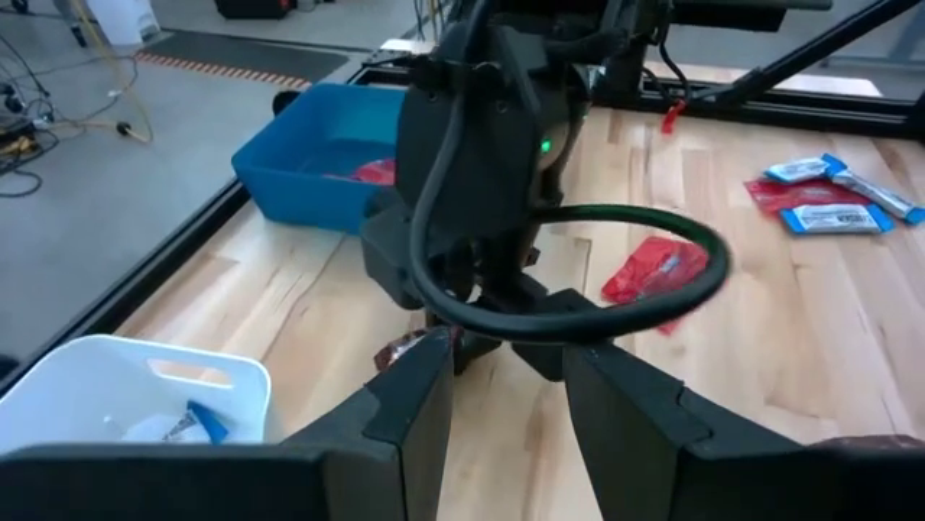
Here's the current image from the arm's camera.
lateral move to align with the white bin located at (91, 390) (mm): 239 to the left
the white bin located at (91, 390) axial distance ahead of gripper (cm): 14.1
